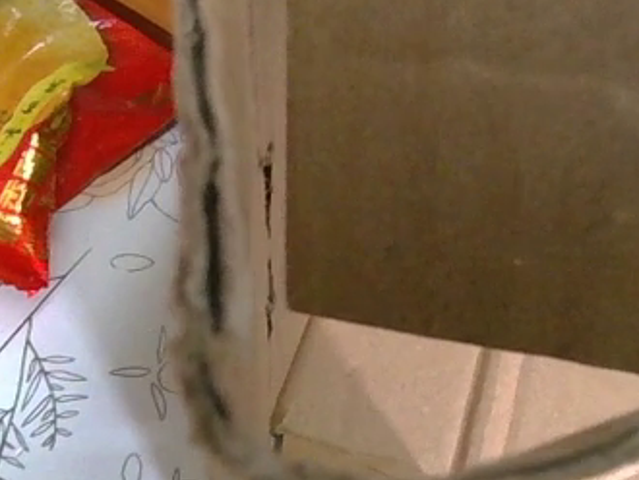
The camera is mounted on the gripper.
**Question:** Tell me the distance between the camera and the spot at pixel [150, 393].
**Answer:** 18.7 centimetres

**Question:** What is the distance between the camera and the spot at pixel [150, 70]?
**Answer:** 21.5 centimetres

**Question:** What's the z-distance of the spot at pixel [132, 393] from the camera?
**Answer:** 18.6 centimetres

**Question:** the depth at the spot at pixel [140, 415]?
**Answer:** 18.4 centimetres

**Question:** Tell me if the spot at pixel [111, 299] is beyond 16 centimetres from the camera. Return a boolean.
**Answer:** True

